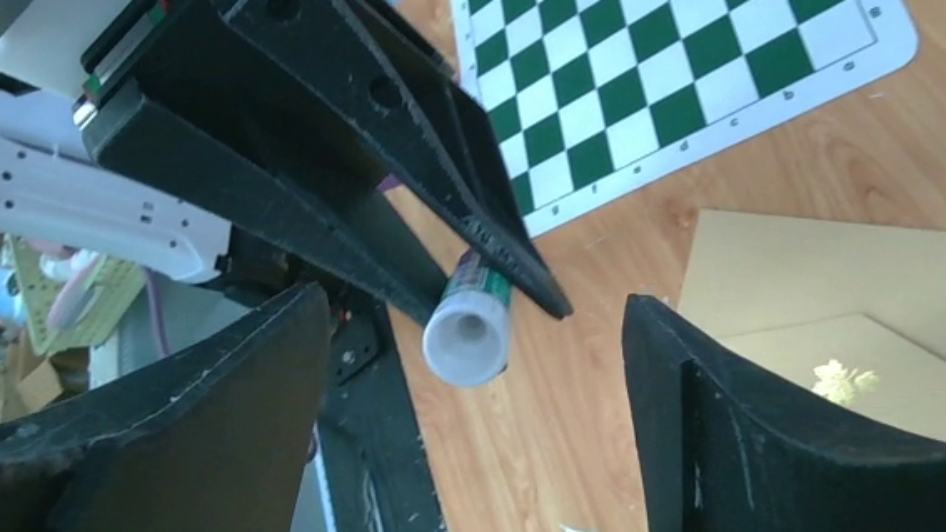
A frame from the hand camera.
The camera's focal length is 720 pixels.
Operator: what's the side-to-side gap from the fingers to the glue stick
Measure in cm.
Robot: 0.2 centimetres left
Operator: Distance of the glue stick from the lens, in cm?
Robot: 16.4 centimetres
